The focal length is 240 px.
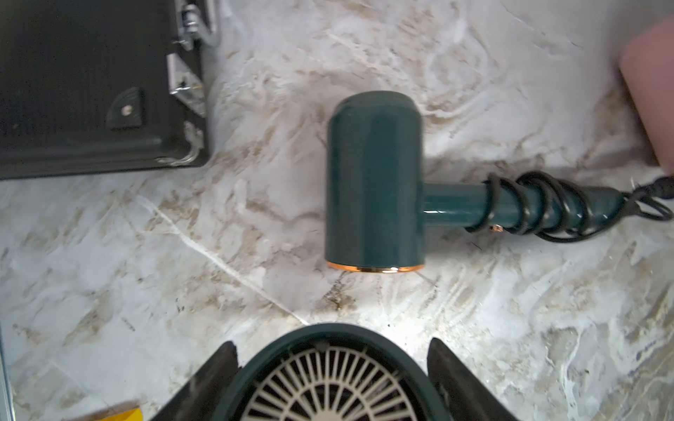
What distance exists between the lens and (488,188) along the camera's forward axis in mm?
182

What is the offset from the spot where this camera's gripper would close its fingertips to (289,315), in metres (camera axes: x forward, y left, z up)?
(0.130, 0.042, -0.036)

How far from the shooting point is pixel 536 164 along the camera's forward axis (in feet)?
0.73

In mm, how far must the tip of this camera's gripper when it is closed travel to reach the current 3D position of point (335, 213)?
89

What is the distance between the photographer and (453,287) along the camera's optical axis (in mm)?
224

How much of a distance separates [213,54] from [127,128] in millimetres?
108

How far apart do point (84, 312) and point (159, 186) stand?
0.14 meters

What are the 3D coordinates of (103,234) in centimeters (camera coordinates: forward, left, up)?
(22.5, 21.8, -1.3)

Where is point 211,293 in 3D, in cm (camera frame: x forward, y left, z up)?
(22.5, 11.6, -6.7)

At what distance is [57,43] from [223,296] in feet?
0.68

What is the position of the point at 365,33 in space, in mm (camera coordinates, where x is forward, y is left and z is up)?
(220, -31, 162)

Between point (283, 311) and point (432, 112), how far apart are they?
0.23 m

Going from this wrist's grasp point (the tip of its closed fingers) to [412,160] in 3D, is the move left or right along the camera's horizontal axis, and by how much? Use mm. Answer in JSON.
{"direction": "right", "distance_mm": 55}

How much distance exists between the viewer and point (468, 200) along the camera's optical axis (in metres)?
0.18

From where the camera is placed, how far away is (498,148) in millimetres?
221

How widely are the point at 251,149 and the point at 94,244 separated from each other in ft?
0.56

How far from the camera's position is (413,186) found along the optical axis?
164 millimetres

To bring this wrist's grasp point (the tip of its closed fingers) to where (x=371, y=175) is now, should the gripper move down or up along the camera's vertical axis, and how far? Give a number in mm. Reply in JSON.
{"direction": "up", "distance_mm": 77}

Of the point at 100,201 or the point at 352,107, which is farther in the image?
the point at 100,201

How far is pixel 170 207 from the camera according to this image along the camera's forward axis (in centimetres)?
22.4

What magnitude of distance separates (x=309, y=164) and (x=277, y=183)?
3.4cm

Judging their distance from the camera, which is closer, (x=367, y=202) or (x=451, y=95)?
(x=367, y=202)

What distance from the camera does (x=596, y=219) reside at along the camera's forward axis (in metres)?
0.19

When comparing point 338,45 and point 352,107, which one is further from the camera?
point 338,45

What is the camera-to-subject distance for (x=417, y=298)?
224 mm

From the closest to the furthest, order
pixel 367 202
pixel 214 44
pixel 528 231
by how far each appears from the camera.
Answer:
pixel 367 202
pixel 528 231
pixel 214 44

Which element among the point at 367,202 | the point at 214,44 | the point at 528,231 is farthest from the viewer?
the point at 214,44
